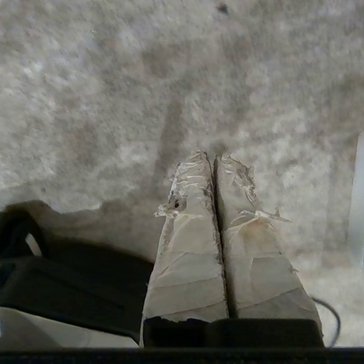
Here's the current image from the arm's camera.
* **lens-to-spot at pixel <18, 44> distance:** 45.8 cm
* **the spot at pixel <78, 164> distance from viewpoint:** 54.5 cm
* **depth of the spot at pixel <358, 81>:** 48.0 cm
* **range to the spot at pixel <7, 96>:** 49.2 cm
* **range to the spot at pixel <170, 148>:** 53.1 cm
